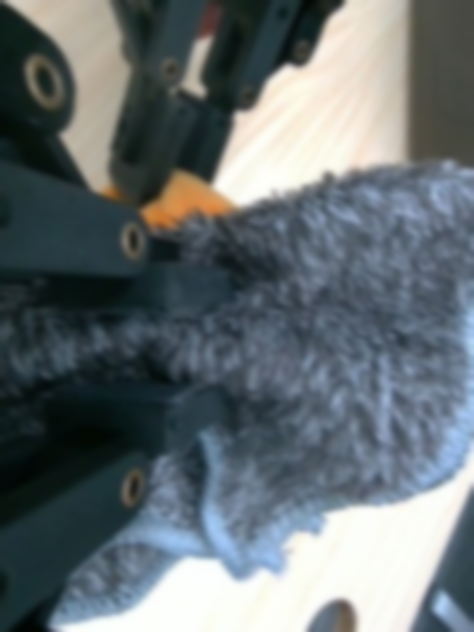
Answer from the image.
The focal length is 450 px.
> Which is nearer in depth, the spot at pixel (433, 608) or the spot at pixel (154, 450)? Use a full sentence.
Comparing the spot at pixel (433, 608) and the spot at pixel (154, 450), the smaller distance from the camera belongs to the spot at pixel (154, 450).
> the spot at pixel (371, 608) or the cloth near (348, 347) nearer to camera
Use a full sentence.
Of the spot at pixel (371, 608) and the cloth near (348, 347), the one in front from the camera's view is the cloth near (348, 347).
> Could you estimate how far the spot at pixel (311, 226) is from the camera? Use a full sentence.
The depth of the spot at pixel (311, 226) is 90 mm.
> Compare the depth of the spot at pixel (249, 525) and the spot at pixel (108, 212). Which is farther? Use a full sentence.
Of the spot at pixel (249, 525) and the spot at pixel (108, 212), the one with the larger depth is the spot at pixel (249, 525).
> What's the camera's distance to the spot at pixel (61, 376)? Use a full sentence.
From where the picture was taken, the spot at pixel (61, 376) is about 84 mm away.
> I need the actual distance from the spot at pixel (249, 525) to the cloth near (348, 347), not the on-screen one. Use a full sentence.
The cloth near (348, 347) lies at a distance from the spot at pixel (249, 525) of about 48 mm.
